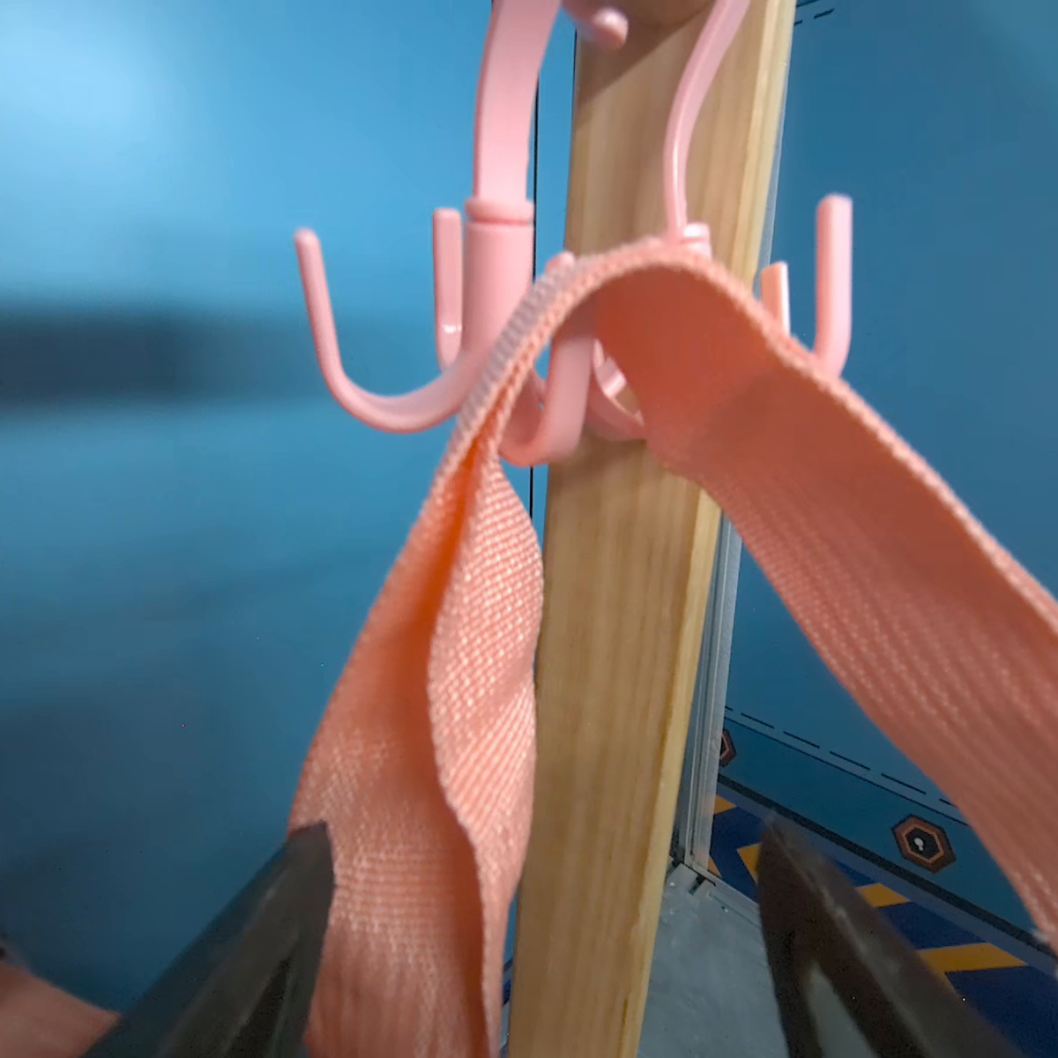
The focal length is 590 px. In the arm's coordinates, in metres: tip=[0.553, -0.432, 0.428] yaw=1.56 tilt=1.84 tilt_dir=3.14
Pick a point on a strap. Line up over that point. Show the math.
Strap: at (964, 659)
Spot straight below the gripper: (550, 853)
Gap right in the picture ≈ 0.071 m
Gap up in the picture ≈ 0.012 m
Picture right, in the arm's axes = (cos(yaw), sin(yaw)) = (cos(1.56), sin(1.56)) = (0.011, 1.000)
Picture up, in the arm's axes = (-sin(yaw), cos(yaw)) = (-1.000, 0.011)
Move = gap right × picture right + gap up × picture up = 0.071 × (0.011, 1.000) + 0.012 × (-1.000, 0.011) = (-0.011, 0.071) m
New position = tip + move = (0.553, -0.432) + (-0.011, 0.071) = (0.542, -0.361) m
Distance to move = √((-0.011)² + 0.071²) = 0.072 m
Already lined up (within 0.02 m)? 0.072 ≥ 0.02, so no
